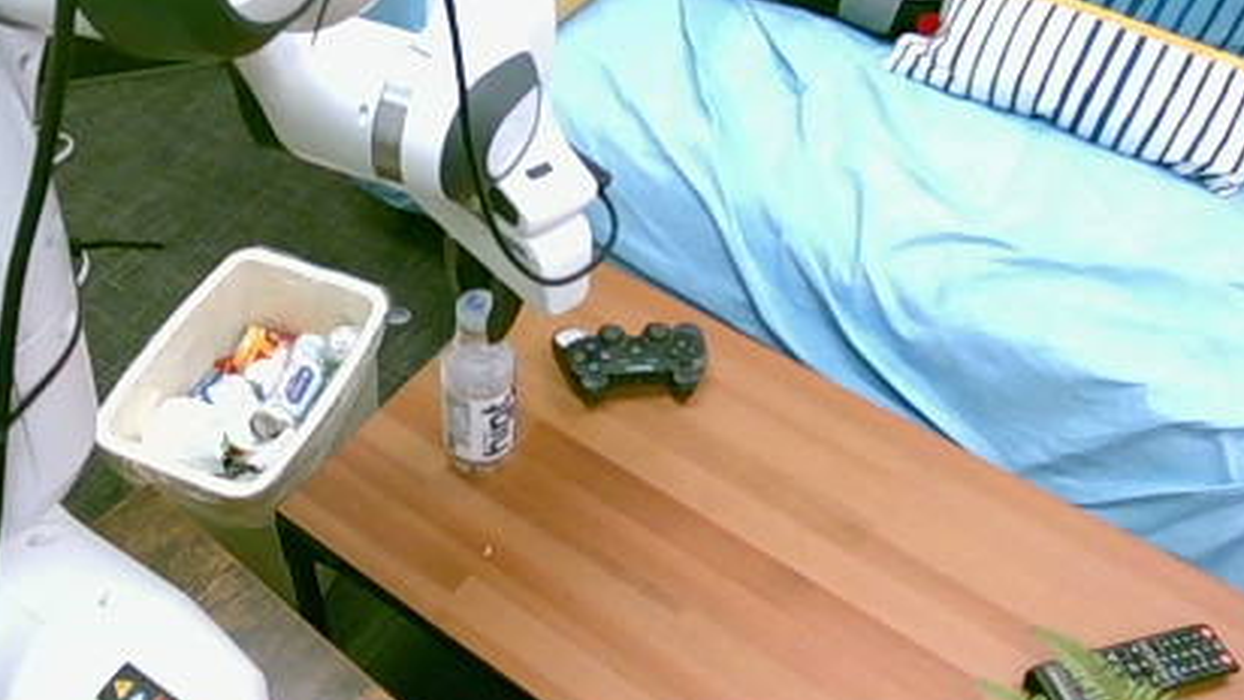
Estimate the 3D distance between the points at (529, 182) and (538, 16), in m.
0.116
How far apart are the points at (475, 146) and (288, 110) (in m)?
0.120
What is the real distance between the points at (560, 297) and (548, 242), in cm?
4.9
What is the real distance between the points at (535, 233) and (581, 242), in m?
0.037
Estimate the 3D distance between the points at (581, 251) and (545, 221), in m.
0.046
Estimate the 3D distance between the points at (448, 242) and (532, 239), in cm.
15.4
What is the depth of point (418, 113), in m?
0.687
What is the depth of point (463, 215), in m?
0.890
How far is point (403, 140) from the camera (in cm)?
69.5
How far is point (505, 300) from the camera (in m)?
0.909
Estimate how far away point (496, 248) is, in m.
0.869
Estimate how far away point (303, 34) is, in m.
0.708
